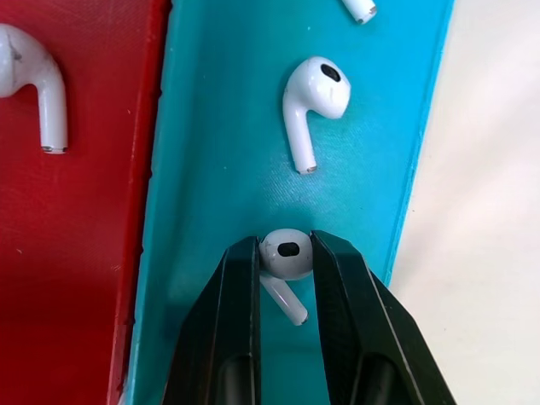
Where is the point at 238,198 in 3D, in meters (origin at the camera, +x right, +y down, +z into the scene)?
(-0.010, -0.001, 0.104)

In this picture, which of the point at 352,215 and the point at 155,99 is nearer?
the point at 155,99

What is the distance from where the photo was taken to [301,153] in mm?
98

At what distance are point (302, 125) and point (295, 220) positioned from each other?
0.03m

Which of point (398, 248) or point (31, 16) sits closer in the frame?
point (31, 16)

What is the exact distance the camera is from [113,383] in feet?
0.29

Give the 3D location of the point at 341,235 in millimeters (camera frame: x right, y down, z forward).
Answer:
(24, 11, 112)

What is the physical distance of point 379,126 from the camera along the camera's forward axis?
10.4 cm

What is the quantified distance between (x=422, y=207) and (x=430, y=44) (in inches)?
2.12

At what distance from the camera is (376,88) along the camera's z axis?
101mm

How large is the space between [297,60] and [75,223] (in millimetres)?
84

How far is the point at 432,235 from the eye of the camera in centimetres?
12.5

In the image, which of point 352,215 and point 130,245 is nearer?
point 130,245

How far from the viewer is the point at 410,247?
0.408 ft

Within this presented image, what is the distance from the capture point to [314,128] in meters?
0.10

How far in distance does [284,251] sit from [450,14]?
0.292 feet

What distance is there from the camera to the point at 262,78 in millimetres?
96
